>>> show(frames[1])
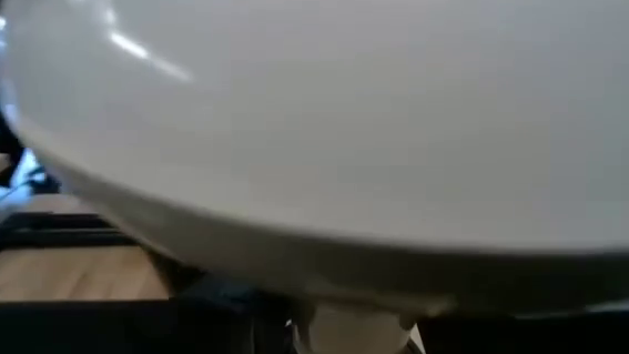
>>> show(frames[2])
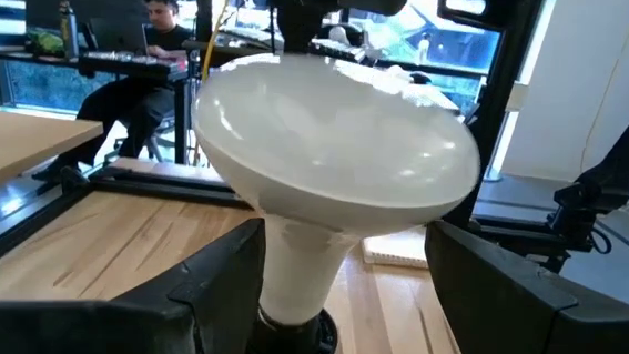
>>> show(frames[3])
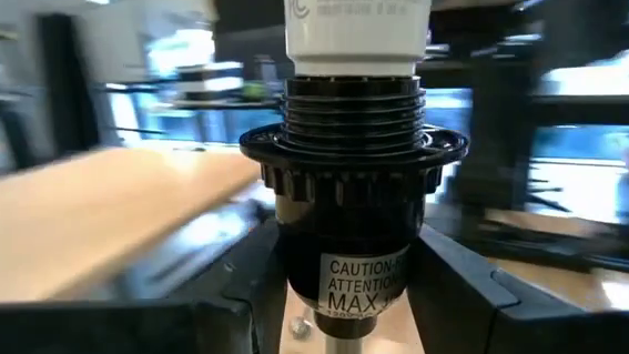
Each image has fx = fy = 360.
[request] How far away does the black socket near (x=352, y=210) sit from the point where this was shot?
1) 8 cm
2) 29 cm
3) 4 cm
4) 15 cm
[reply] 1) 8 cm
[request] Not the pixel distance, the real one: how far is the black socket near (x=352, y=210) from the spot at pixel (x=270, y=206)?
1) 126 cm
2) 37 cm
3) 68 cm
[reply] 3) 68 cm
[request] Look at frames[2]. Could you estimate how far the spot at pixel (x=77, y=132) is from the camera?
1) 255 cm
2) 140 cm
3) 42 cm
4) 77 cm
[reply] 4) 77 cm
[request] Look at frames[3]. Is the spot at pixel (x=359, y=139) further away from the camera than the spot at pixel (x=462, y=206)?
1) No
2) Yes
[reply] 1) No
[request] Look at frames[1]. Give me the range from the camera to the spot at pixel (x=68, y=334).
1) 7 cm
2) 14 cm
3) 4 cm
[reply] 3) 4 cm
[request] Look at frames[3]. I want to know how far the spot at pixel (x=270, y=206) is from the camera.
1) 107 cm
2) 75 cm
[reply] 2) 75 cm
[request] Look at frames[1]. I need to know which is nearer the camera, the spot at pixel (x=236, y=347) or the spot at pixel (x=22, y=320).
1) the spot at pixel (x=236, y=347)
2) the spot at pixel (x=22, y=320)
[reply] 2) the spot at pixel (x=22, y=320)
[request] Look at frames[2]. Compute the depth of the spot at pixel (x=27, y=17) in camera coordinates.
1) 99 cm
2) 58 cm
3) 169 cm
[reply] 3) 169 cm
